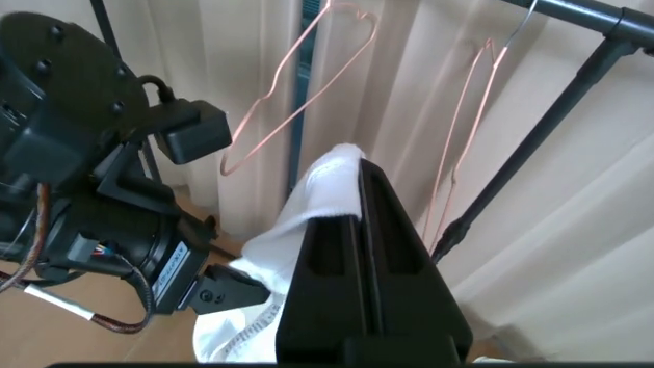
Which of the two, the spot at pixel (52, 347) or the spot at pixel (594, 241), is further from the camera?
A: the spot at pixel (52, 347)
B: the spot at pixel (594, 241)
A
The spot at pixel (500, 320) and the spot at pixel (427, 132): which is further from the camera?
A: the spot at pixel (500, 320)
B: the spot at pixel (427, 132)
A
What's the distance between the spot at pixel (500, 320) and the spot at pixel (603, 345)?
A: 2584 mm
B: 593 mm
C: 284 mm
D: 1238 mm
C
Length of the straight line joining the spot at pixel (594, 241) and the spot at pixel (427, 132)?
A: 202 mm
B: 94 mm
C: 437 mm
C
